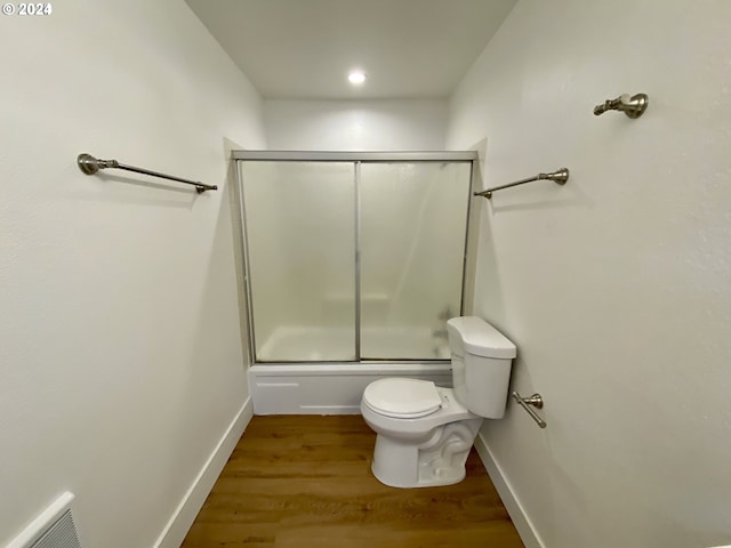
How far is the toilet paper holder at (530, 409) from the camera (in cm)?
110.7
